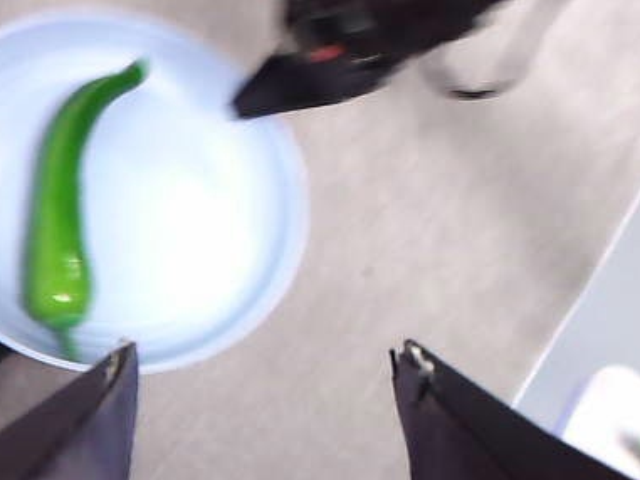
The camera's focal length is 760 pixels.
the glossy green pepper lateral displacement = left by 11 centimetres
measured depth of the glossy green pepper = 40 centimetres
